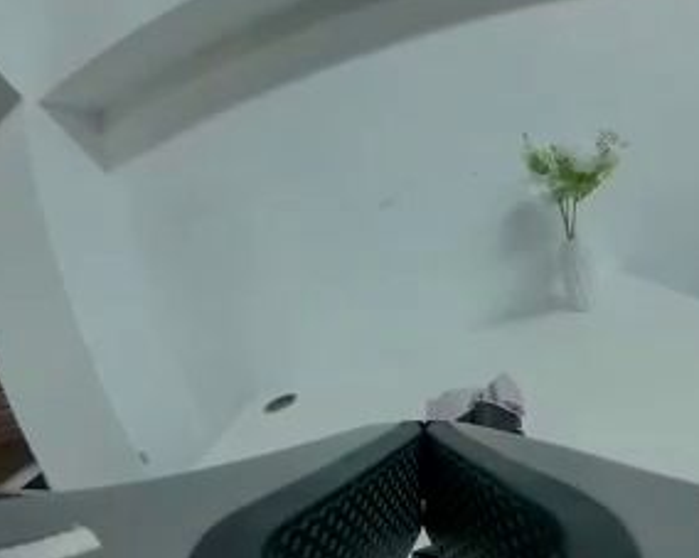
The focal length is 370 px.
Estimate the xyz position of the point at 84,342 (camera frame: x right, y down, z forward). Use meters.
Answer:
(-0.492, 0.123, 0.642)

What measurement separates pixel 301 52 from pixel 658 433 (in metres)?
0.808

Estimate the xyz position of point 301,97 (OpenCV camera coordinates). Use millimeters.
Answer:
(-102, -349, 678)

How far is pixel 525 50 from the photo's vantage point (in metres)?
0.571

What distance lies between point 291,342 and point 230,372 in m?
0.167

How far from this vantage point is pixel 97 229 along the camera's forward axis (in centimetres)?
72.8

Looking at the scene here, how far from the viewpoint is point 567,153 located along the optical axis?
1.382 ft

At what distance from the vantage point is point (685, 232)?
0.558 metres

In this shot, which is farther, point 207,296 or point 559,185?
point 207,296

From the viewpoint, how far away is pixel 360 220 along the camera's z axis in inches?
27.43

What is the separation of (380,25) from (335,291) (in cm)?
52.6

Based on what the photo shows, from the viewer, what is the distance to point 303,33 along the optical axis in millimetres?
654

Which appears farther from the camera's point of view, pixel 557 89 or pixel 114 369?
pixel 114 369

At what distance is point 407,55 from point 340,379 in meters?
0.634

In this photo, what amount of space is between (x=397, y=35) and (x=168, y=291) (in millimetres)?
714

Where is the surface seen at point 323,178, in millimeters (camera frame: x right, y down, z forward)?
(-52, -191, 697)

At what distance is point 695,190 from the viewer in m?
0.538

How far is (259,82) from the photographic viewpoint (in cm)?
69.1

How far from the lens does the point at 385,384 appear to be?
614 mm

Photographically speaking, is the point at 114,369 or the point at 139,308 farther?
the point at 139,308

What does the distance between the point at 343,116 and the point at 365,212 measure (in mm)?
189
